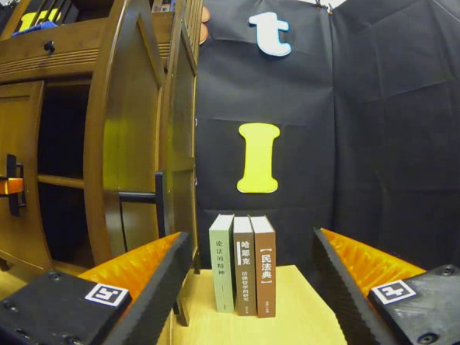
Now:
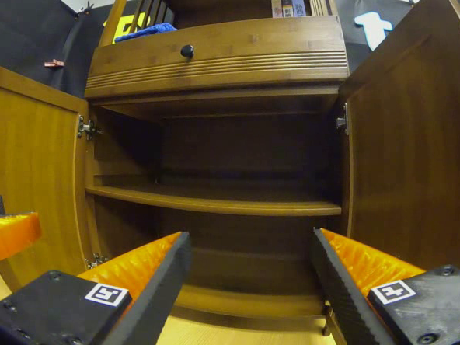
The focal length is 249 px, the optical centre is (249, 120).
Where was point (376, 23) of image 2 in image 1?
[271, 23]
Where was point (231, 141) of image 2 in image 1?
hidden
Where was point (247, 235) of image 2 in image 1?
hidden
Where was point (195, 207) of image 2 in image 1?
[41, 178]
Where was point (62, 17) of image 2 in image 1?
out of view
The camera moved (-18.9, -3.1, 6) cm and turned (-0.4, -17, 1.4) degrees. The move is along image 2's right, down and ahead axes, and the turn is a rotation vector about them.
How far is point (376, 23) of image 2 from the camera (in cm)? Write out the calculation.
Same point in image 1: (271, 23)
Lens distortion: too large to triangulate
Estimated depth: about 101.7 cm
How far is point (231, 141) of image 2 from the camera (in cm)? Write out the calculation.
Same point in image 1: hidden, so can't triangulate
Estimated depth: about 72.1 cm
